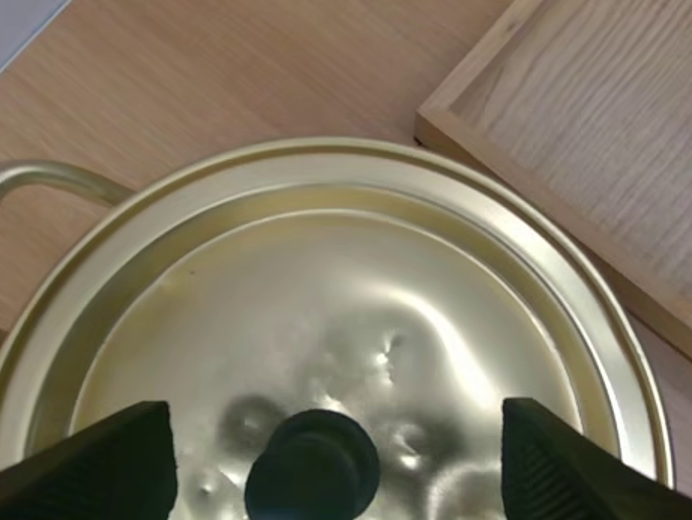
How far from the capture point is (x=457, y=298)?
0.15 metres

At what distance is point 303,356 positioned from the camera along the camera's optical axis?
0.14 metres

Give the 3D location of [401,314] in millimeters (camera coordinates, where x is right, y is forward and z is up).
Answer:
(14, 147, -14)

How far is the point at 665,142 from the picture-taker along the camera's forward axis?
8.27 inches

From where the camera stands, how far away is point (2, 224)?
0.24 metres

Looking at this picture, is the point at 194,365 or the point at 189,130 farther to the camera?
the point at 189,130

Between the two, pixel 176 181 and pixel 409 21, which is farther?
pixel 409 21

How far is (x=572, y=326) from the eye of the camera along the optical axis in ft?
0.47

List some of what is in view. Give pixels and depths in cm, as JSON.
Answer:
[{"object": "lid", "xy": [404, 326], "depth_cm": 14.6}]

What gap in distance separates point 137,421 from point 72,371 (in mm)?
57

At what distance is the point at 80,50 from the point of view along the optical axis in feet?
0.81

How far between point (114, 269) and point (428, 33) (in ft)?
0.51

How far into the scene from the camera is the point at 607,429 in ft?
0.45

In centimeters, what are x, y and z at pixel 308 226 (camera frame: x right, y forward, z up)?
(-1.0, 15.6, 0.9)

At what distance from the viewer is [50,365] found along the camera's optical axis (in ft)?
0.49

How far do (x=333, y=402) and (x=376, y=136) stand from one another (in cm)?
12.2

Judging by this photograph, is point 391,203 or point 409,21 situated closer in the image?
point 391,203

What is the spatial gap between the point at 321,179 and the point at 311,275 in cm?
2.5
